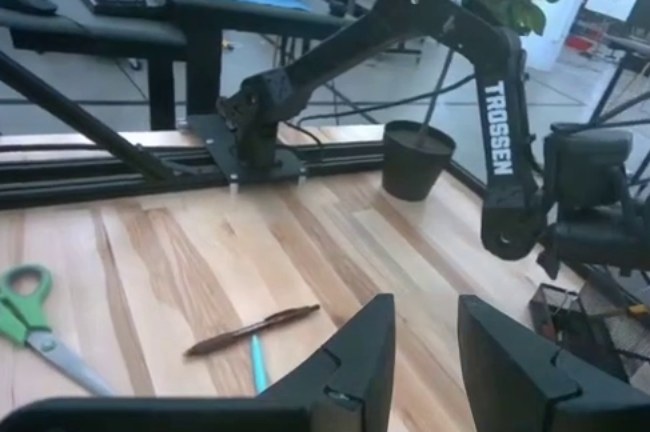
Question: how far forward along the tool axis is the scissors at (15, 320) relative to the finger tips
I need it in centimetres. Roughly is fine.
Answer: ~22 centimetres

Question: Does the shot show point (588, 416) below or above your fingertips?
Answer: Below

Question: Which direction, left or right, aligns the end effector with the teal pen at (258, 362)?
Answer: Left

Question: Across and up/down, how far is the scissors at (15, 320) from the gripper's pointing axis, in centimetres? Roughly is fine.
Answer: 33 centimetres to the left and 14 centimetres down

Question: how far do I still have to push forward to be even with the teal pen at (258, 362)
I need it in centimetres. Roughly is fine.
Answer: ~24 centimetres

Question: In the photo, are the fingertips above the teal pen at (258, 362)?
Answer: Yes

